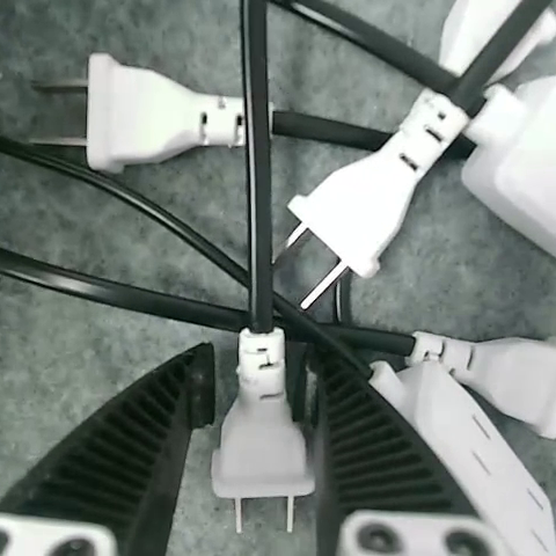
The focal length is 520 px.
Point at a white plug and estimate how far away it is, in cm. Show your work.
Position in the image: (258, 445)
Edge pixels: (257, 334), (263, 498)
Apparent size = sqrt((263 - 257)^2 + (498 - 334)^2) = 164 px
Physical size ≈ 3.4 cm
Depth = focal length * physical size / apparent size = 520 * 3.4 / 164 = 10.8 cm
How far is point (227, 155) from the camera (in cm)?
12.4
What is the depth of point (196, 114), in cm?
11.0
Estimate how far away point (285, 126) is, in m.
0.114
